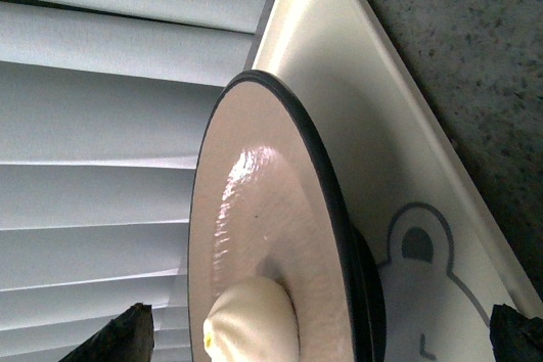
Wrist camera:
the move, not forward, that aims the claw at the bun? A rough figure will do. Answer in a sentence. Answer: In the wrist camera view, aligning the jaws with the bun takes a move of 19 millimetres to the left and 64 millimetres down.
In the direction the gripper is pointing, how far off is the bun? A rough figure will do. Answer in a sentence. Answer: Along the gripper's pointing direction, the bun lies ahead of the fingertips by 55 millimetres.
